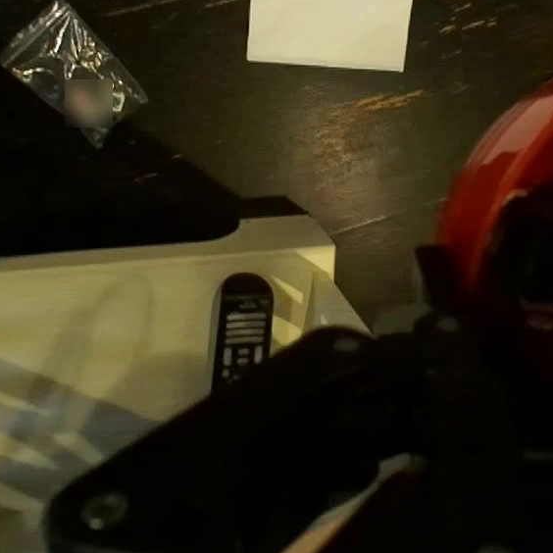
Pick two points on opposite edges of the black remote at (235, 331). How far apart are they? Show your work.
True size ~ 5.3 cm
Edges: (216, 330), (271, 334)
Apparent size = sqrt((271 - 216)**2 + (334 - 330)**2) = 55 px
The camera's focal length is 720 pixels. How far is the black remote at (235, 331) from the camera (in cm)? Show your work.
Depth = focal length * true size / apparent size = 720 * 5.3 / 55 = 69.4 cm
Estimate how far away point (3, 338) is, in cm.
66.5
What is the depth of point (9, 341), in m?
0.667
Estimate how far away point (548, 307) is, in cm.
16.7
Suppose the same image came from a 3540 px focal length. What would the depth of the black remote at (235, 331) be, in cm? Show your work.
Depth = focal length * true size / apparent size = 3540 * 5.3 / 55 = 341.1 cm
